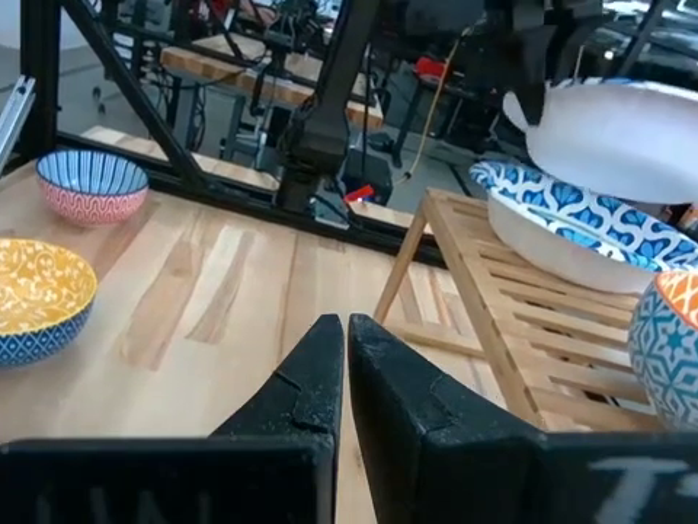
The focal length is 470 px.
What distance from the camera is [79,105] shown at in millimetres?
2478

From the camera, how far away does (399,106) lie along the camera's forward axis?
372.7 cm

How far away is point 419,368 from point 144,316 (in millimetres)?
401

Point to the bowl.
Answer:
(588, 226)

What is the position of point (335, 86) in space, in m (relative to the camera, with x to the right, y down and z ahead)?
(-0.018, -0.216, 0.586)

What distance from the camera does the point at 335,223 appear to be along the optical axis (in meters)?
0.695

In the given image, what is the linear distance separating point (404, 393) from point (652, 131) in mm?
339

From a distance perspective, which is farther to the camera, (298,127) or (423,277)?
(423,277)

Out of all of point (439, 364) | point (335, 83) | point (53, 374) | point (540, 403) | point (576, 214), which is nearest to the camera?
point (540, 403)

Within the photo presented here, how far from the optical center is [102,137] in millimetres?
736

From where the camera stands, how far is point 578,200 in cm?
45.5

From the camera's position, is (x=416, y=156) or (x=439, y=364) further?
(x=416, y=156)

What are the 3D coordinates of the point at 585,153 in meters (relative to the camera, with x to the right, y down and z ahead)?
(0.172, -0.079, 0.362)

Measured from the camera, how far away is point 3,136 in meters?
0.539

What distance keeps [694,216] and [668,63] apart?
50.50 inches

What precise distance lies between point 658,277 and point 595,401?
0.068m

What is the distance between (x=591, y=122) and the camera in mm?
344

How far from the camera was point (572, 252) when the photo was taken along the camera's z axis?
34.3 centimetres
